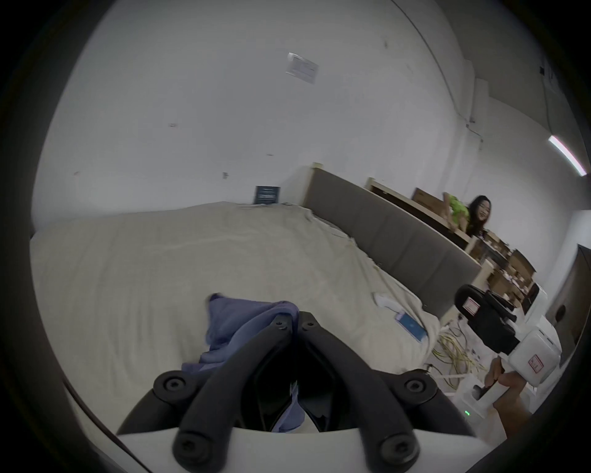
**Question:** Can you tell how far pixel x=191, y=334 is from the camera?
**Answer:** Roughly 0.343 m from the viewpoint.

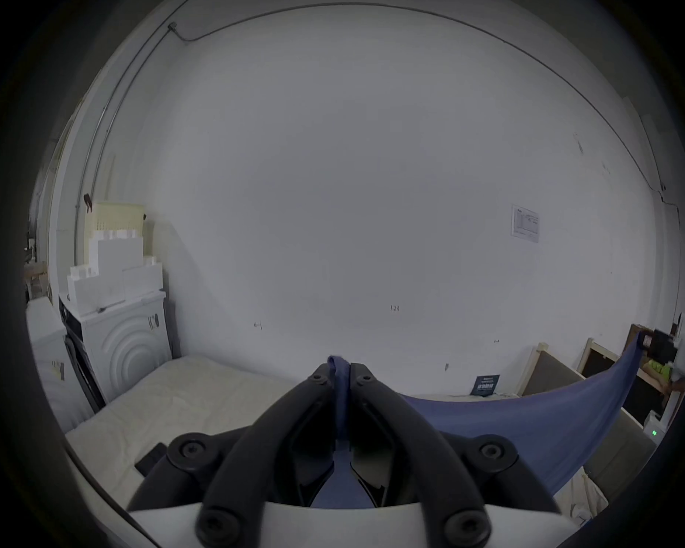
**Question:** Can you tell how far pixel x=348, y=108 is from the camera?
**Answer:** Roughly 0.806 m from the viewpoint.

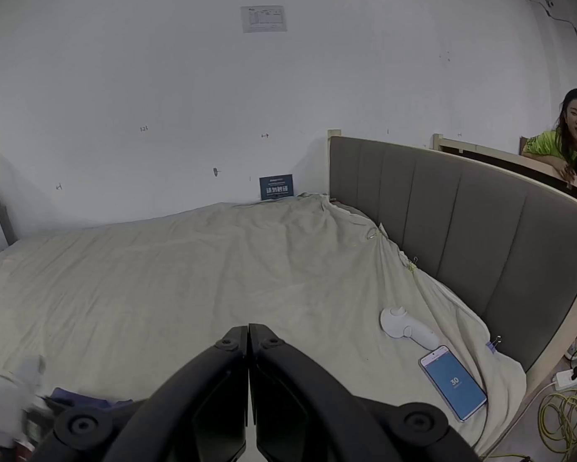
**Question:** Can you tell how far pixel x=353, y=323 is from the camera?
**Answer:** Roughly 0.457 m from the viewpoint.

